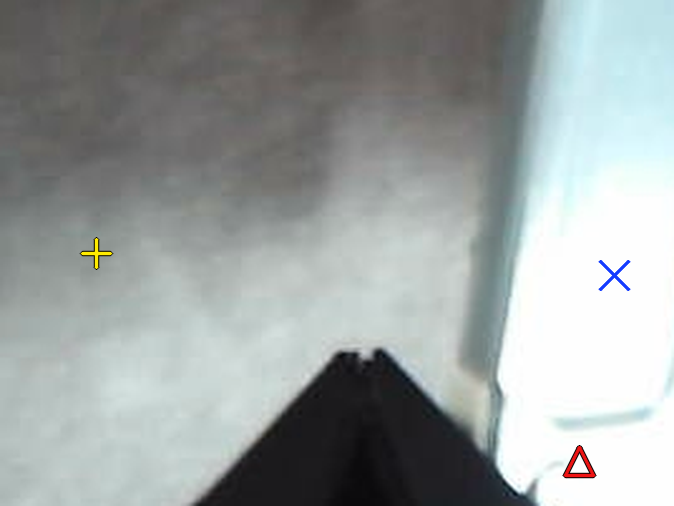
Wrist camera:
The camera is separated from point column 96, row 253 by one hundred forty-nine millimetres.
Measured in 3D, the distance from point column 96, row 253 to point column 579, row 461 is sixty-six millimetres.
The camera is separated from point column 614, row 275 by one hundred thirty-three millimetres.
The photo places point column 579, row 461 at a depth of one hundred thirty-three millimetres.
